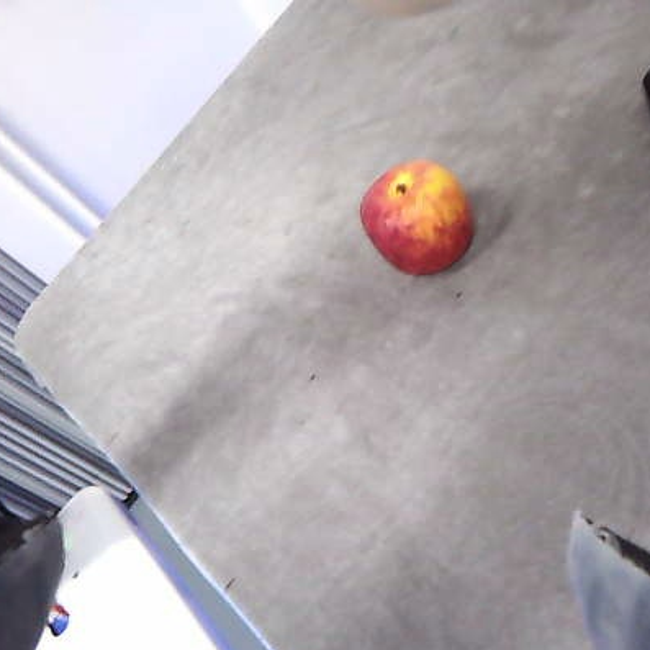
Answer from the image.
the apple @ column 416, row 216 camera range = 47.9 centimetres
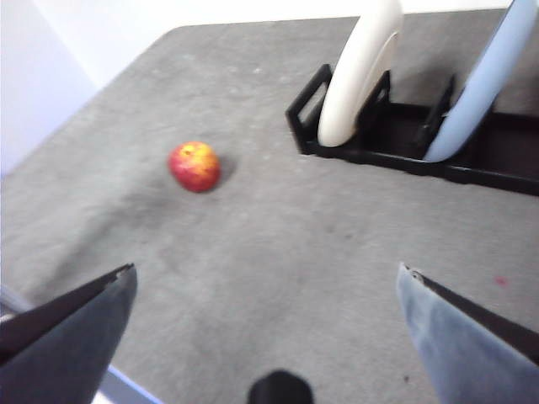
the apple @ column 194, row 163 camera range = 54.4 centimetres
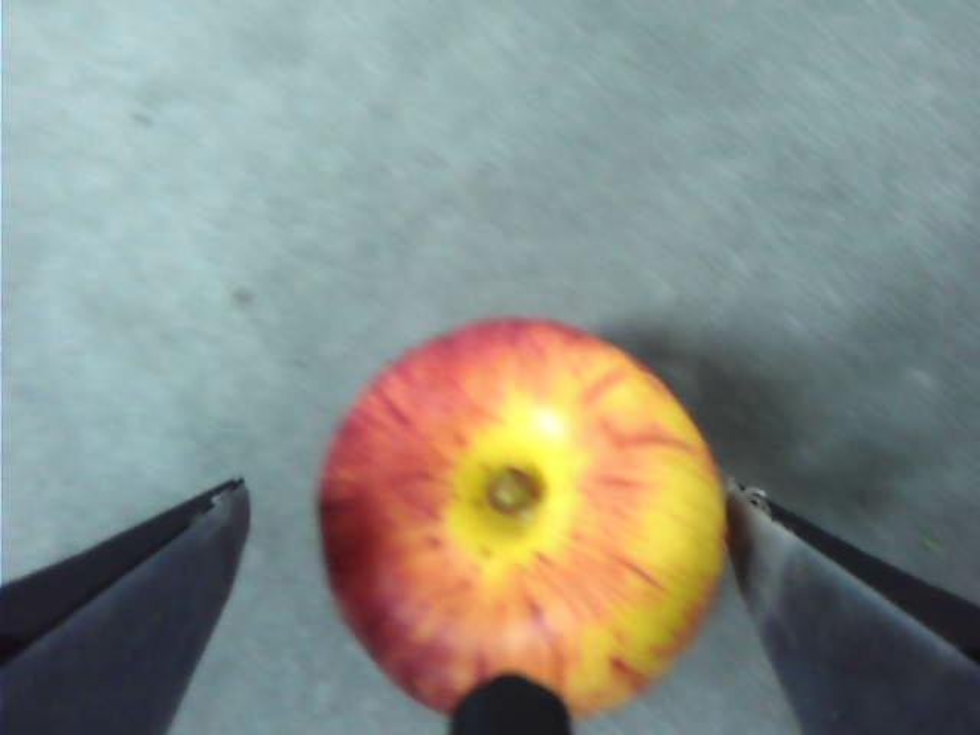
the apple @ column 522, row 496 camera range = 10.3 centimetres
